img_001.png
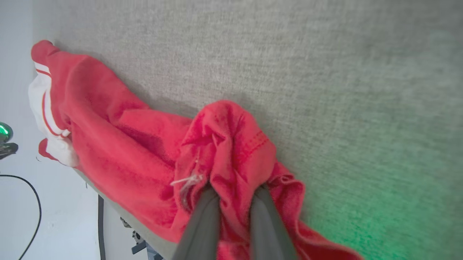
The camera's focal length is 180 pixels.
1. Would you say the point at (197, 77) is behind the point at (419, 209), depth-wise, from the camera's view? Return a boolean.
True
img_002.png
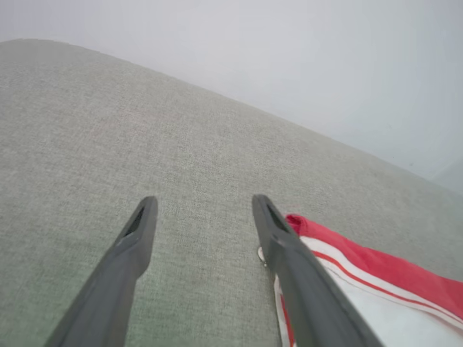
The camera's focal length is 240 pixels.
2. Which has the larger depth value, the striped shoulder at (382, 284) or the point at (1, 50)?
The point at (1, 50) lies farther out.
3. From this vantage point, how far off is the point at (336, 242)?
It's roughly 19.1 cm from the lens.
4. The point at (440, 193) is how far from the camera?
41.6 cm from the camera.
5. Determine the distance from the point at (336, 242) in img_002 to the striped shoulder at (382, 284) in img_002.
That's roughly 4.8 cm.
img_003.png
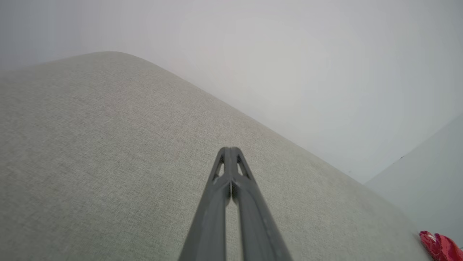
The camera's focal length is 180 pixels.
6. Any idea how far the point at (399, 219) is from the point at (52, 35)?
Straight line: 120.3 cm.
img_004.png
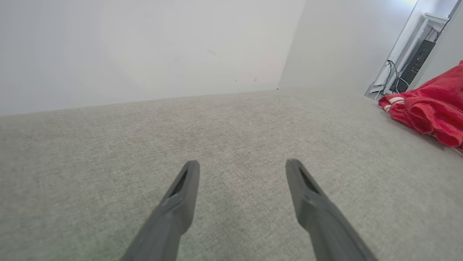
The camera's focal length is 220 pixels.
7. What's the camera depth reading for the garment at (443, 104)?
30.6 cm, roughly.
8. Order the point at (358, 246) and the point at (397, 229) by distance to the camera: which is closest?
The point at (358, 246) is in front.
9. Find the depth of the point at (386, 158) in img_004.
About 22.2 cm.
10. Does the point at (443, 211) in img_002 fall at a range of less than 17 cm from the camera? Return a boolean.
False
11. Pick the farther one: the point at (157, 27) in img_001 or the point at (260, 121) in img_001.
The point at (157, 27) in img_001 is further.
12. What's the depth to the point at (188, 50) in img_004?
The depth is 43.2 cm.
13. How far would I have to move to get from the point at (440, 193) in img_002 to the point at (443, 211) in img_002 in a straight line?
The distance is about 6.9 cm.
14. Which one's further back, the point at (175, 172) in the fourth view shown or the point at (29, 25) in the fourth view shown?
The point at (29, 25) in the fourth view shown is deeper.
